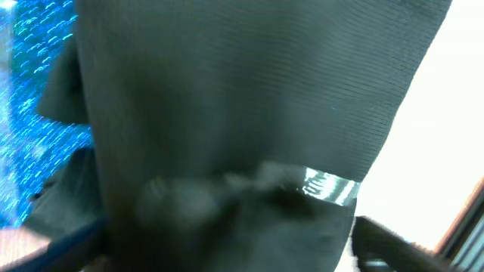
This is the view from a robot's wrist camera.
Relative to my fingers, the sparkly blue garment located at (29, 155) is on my left.
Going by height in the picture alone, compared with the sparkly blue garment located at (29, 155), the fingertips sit lower.
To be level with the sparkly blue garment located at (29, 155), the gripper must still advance 7.3 centimetres.
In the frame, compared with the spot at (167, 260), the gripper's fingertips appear higher.
